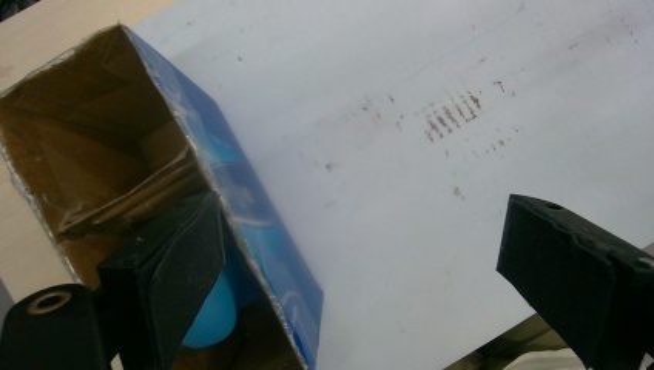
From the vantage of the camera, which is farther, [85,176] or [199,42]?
[199,42]

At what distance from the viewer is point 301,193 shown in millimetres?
369

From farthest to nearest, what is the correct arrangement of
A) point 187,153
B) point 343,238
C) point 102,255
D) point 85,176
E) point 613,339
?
point 343,238, point 85,176, point 102,255, point 187,153, point 613,339

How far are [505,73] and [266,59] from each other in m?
0.270

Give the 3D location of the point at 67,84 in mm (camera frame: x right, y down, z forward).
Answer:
(-179, -70, 229)

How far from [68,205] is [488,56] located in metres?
0.419

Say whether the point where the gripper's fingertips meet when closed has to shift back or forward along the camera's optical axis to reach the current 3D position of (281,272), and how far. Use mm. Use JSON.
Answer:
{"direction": "forward", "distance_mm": 132}

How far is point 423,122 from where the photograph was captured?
374mm

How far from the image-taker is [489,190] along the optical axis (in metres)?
0.374

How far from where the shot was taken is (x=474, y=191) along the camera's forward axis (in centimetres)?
37.4

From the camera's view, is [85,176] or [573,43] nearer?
[85,176]

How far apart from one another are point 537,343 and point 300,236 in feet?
1.326

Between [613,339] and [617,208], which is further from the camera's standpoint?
[617,208]

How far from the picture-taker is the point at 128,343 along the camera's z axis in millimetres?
64

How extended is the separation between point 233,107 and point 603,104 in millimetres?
419

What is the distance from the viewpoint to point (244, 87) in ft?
1.216

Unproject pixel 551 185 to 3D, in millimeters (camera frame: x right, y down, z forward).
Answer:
(253, 0, 375)

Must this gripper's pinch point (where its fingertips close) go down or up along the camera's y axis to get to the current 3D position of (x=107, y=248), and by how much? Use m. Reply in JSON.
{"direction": "down", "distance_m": 0.037}

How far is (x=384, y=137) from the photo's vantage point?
1.221ft

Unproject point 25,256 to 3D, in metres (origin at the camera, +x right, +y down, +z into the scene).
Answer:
(-0.346, 0.081, 0.381)

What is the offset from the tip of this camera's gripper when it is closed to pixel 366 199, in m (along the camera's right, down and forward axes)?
(0.033, 0.008, 0.257)

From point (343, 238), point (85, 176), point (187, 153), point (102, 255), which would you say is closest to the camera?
point (187, 153)

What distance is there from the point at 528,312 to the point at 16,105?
49.6cm

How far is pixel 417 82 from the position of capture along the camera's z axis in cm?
37.4

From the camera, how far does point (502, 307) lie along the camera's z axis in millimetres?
372

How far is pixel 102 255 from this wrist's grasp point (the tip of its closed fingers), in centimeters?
20.2

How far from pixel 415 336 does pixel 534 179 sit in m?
0.221
